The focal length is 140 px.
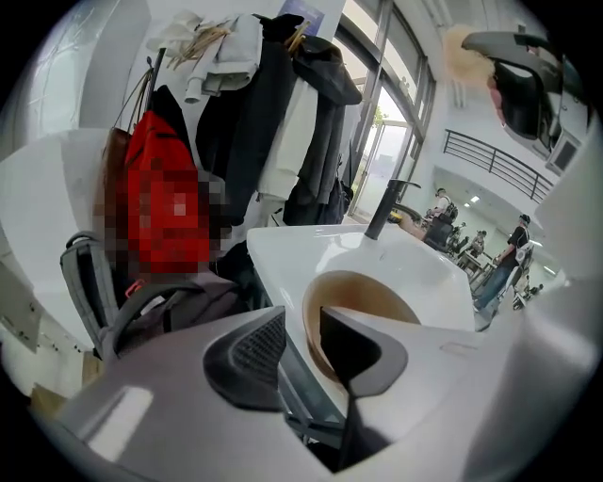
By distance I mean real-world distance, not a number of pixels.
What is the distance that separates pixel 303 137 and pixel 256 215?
652 millimetres

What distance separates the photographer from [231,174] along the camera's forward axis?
0.470 metres

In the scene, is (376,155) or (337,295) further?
(376,155)

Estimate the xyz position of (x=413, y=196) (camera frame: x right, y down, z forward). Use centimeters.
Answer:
(313.5, -114.6, 321.6)

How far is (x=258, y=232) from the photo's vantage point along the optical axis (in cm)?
25.6

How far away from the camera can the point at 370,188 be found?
10.019ft

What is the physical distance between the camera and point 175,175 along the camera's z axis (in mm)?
367

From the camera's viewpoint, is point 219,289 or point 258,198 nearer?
point 219,289

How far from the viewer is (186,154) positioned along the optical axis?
1.260 feet

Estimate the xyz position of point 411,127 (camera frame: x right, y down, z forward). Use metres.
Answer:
(2.361, -2.337, 2.061)

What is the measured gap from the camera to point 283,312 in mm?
95

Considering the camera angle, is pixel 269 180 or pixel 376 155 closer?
pixel 269 180

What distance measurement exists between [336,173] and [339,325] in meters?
1.040

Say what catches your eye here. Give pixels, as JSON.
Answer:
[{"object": "bowl", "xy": [377, 294]}]

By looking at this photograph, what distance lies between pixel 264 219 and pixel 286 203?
229 mm

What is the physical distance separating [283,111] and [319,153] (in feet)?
0.887

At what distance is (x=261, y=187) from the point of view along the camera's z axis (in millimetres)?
577

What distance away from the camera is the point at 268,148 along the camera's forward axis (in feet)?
1.503
